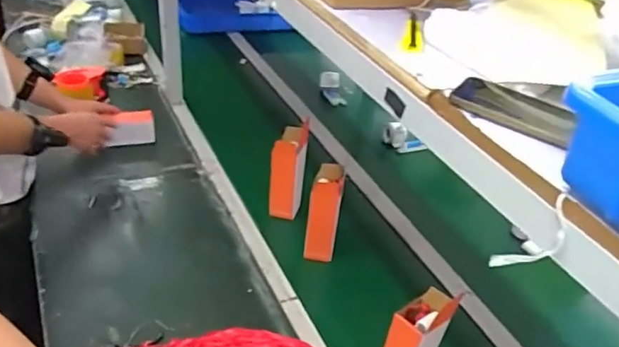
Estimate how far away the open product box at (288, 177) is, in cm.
120.6
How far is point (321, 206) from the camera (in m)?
1.073
